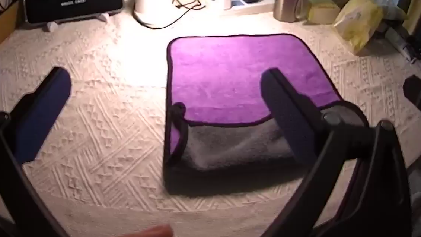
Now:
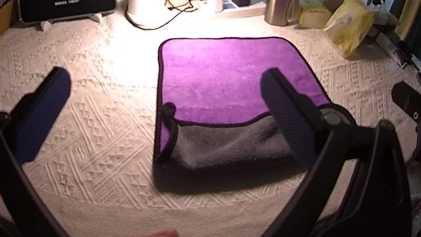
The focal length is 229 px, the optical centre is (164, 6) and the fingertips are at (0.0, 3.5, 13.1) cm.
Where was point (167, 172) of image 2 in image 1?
[177, 174]
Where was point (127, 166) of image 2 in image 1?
[137, 168]
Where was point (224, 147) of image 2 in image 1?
[235, 147]
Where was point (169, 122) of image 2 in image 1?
[179, 123]
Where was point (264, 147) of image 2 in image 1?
[276, 147]
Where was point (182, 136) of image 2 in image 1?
[192, 136]
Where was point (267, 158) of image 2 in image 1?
[279, 158]
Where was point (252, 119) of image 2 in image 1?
[263, 118]
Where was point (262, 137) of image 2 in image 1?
[274, 136]
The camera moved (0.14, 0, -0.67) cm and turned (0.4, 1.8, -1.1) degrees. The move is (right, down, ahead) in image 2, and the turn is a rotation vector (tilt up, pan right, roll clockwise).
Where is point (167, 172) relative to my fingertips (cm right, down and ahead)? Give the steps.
Match in image 1: (177, 174)
Lens distortion: too large to triangulate
Estimated depth ≈ 21.8 cm
Right of the camera ≈ 0.4 cm
Down from the camera ≈ 19.6 cm
Offset = (right, down, depth) - fingertips = (0.4, 19.6, 21.8) - (0.0, 3.5, 13.1) = (0.4, 16.1, 8.7) cm
Would the fingertips close on that exact spot? no
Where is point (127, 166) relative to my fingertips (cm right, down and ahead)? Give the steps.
Match in image 1: (137, 168)
Lens distortion: too large to triangulate
Estimated depth ≈ 22.3 cm
Right of the camera ≈ -4.4 cm
Down from the camera ≈ 19.2 cm
Offset = (right, down, depth) - fingertips = (-4.4, 19.2, 22.3) - (0.0, 3.5, 13.1) = (-4.4, 15.7, 9.2) cm
Would the fingertips close on that exact spot? no
